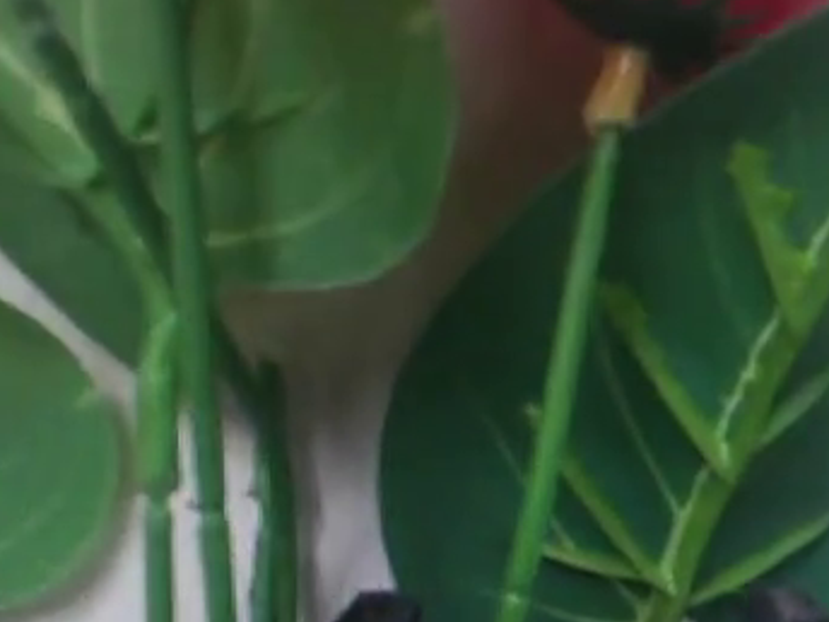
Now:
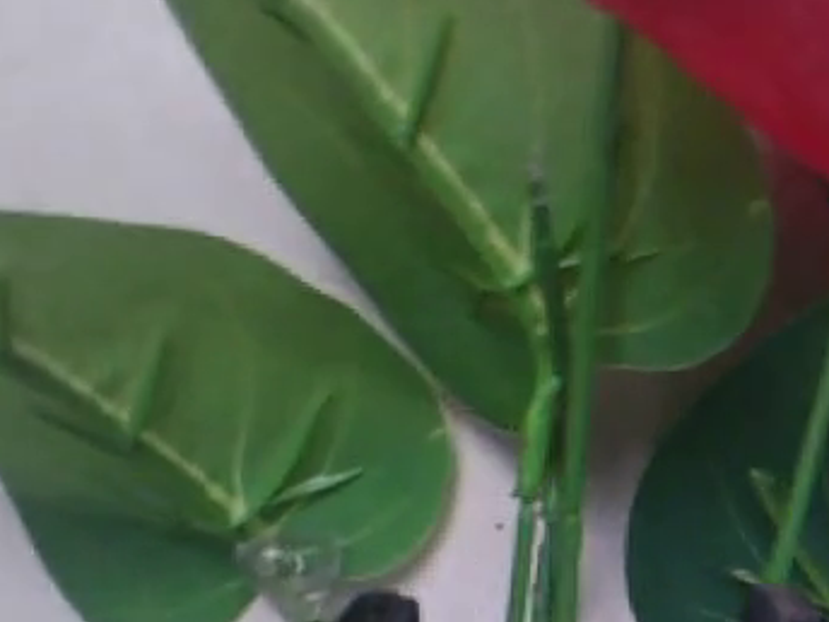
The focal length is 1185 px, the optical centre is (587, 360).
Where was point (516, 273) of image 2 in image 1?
[85, 156]
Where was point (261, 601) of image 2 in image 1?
out of view
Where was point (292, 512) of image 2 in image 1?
out of view
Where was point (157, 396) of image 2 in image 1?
out of view
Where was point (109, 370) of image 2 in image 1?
out of view
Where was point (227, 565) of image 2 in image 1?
out of view
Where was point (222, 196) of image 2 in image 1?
out of view
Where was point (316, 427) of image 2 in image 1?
out of view
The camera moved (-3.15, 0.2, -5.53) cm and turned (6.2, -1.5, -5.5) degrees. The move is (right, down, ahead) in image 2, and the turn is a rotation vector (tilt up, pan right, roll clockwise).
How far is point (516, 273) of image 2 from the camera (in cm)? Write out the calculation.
Same point in image 1: (85, 156)
Lens distortion: small
Without the rotation = (85, 156) rotated by (-6.2, 1.5, 5.5) degrees = (143, 243)
Disparity in x = 143 - 516 = -373 px
Pixels from centre = 143 - 587 = -444 px
Depth = (focal length * move right - pixels from centre * move ahead) / disparity = (1185 * (-3.15) - (-444) * (-5.53)) / (-373) = (-3732.75 - 2455.32) / (-373) = -6188.07 / (-373) = 16.6 cm
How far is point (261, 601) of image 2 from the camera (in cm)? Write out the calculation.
Same point in image 1: out of view, so can't triangulate
Depth ~ 20.4 cm
